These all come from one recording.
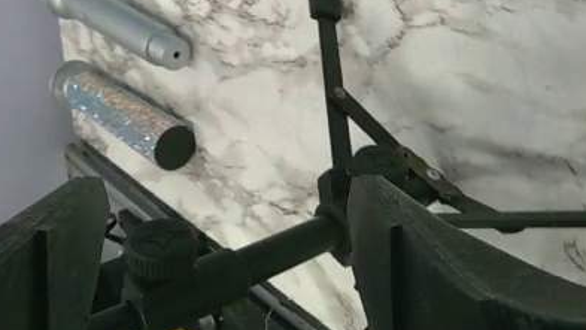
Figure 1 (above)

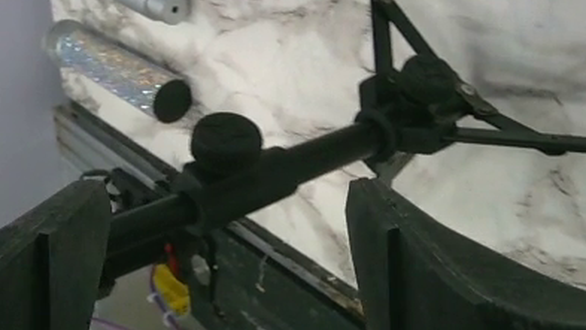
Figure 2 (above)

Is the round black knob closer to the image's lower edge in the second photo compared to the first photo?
no
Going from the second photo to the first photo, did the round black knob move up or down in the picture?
down
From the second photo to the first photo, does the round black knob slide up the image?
no
